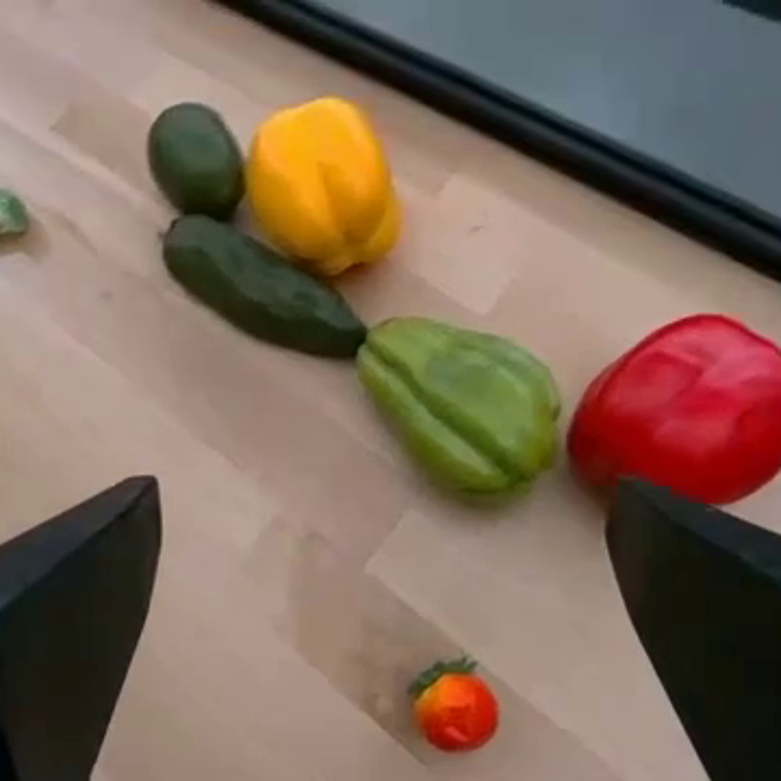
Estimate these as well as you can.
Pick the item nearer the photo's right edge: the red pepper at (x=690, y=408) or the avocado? the red pepper
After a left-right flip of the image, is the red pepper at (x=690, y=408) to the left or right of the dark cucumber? left
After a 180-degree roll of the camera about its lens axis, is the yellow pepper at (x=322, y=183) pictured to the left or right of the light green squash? right
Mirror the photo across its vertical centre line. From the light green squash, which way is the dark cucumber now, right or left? right
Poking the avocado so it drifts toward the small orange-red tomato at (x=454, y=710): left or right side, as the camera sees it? left
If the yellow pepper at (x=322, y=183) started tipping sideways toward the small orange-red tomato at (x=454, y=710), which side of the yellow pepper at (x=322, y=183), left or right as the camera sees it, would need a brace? right
